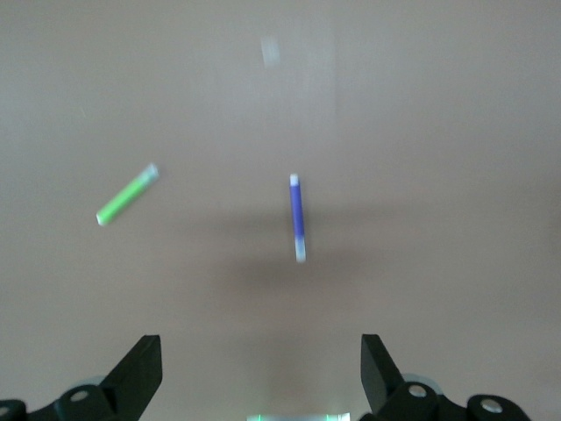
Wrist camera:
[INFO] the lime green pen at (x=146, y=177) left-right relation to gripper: left
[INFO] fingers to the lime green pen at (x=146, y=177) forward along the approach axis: 383 mm
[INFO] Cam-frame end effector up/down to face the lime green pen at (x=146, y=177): up
